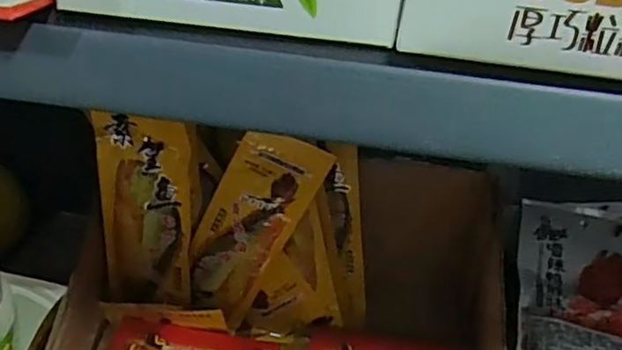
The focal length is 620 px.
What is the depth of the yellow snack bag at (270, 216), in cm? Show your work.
Edge pixels: (294, 138), (200, 308)
Actual span ~ 16.5 cm
Span in the image = sqrt((294 - 200)**2 + (308 - 138)**2) = 194 px
Depth = focal length * actual span / span in the image = 620 * 16.5 / 194 = 52.7 cm
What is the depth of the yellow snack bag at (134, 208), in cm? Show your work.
Edge pixels: (141, 116), (137, 301)
Actual span ~ 15.4 cm
Span in the image = sqrt((141 - 137)**2 + (301 - 116)**2) = 185 px
Depth = focal length * actual span / span in the image = 620 * 15.4 / 185 = 51.6 cm
